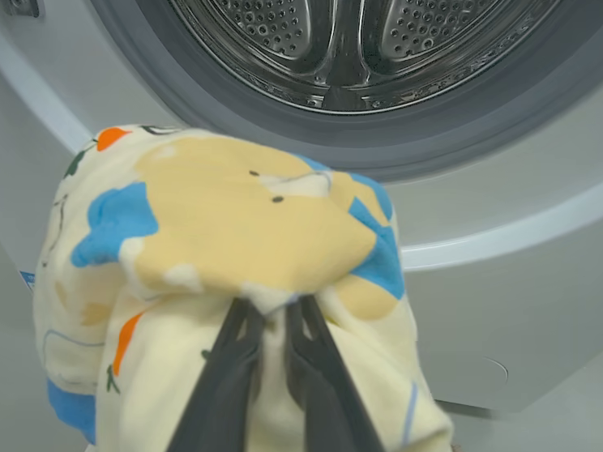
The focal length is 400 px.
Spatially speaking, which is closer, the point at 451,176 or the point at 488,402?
the point at 451,176

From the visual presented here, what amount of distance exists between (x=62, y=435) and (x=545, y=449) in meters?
0.54

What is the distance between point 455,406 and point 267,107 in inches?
16.60

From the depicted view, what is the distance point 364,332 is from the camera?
11.0 cm

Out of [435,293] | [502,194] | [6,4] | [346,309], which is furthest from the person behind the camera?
[435,293]

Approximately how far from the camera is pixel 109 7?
226mm

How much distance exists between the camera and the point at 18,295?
0.51 m

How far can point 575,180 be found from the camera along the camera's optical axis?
0.27 metres

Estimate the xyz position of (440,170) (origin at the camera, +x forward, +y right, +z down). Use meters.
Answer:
(0.285, 0.095, -0.038)

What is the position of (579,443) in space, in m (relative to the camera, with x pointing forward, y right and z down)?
(0.479, 0.327, 0.257)

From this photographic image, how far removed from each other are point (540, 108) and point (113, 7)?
10.12 inches

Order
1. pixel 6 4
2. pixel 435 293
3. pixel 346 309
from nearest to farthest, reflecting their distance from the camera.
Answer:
pixel 346 309
pixel 6 4
pixel 435 293

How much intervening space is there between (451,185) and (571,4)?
0.398ft

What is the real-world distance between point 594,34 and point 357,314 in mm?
210

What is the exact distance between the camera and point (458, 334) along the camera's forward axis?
14.96 inches

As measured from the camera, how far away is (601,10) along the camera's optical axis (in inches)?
8.26

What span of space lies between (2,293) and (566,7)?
658mm

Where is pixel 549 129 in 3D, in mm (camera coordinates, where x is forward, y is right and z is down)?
(255, 151, -59)

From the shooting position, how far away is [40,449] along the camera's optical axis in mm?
387

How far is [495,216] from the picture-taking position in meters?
0.30

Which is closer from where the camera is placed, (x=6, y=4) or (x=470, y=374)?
(x=6, y=4)

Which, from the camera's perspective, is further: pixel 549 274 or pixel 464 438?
pixel 464 438

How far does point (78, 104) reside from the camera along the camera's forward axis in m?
0.28
